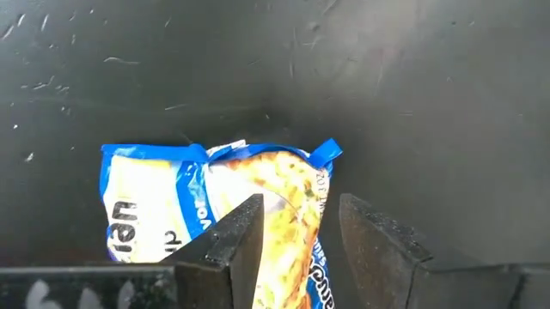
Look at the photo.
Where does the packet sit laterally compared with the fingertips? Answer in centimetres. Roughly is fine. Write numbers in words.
Five centimetres to the left
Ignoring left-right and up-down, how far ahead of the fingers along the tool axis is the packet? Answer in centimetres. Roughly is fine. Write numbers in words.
One centimetre
